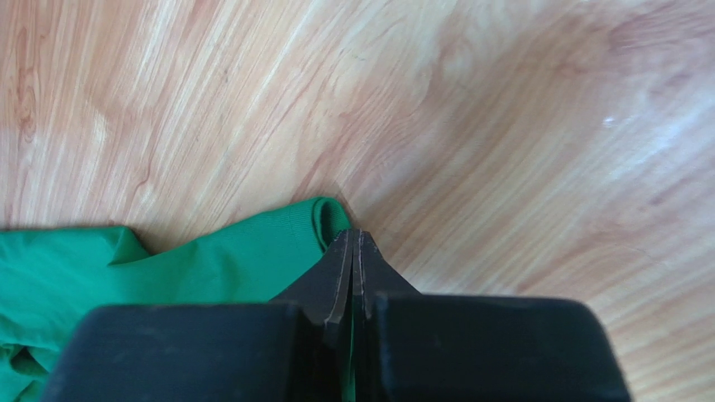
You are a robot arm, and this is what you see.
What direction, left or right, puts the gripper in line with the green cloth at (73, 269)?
Left

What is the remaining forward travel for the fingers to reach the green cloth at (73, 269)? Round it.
~5cm

